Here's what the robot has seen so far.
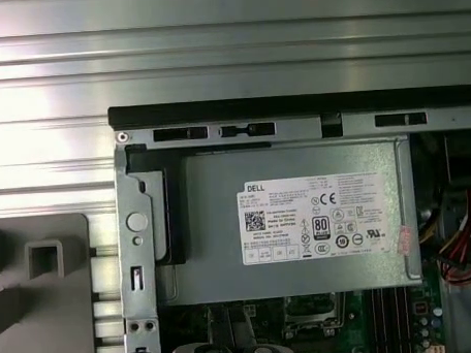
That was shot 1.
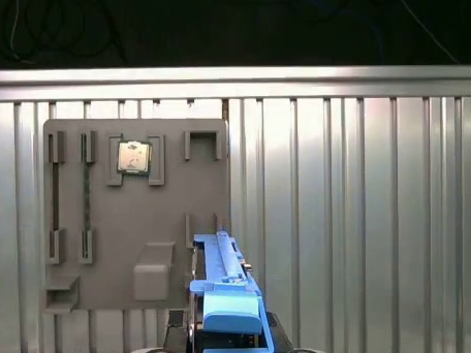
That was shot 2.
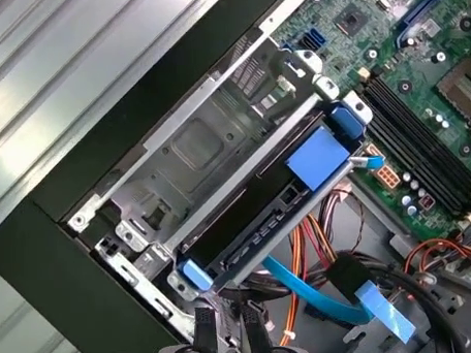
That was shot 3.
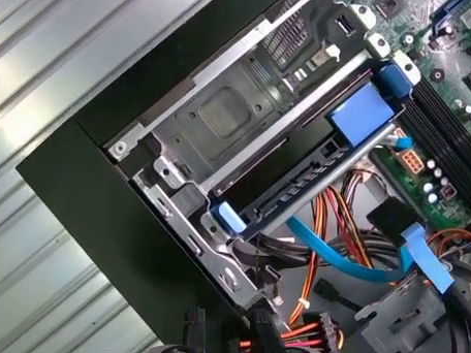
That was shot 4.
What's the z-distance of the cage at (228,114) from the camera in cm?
Approximately 35.6 cm.

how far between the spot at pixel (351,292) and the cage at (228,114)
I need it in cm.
Approximately 19.1 cm.

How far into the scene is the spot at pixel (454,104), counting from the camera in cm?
Approximately 36.0 cm.

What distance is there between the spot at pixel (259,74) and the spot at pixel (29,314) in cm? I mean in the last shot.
Approximately 29.3 cm.

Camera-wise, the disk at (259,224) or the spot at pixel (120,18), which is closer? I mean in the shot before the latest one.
The disk at (259,224).

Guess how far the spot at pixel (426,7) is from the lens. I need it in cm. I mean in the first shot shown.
Approximately 39.7 cm.

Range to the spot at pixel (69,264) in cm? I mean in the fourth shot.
Approximately 35.1 cm.

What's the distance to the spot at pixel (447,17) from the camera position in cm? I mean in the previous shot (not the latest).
Approximately 35.6 cm.

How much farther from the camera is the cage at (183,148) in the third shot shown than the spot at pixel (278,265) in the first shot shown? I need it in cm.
14.0 cm.

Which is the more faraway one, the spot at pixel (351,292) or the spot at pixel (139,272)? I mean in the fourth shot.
The spot at pixel (351,292).

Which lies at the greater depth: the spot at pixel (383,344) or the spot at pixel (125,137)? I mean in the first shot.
The spot at pixel (383,344).

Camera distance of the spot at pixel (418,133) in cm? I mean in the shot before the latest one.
Approximately 35.1 cm.

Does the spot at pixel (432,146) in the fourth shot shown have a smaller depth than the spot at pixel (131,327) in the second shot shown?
Yep.

